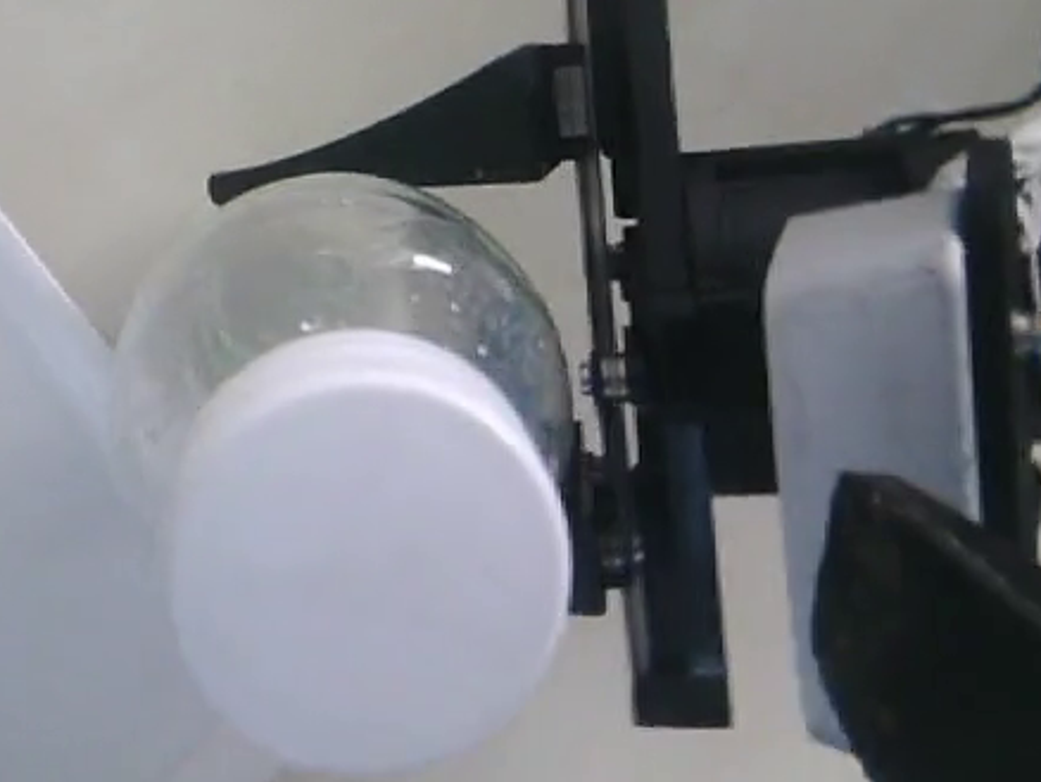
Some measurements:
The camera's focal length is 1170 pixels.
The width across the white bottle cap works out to 36 mm.
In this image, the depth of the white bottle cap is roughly 105 mm.
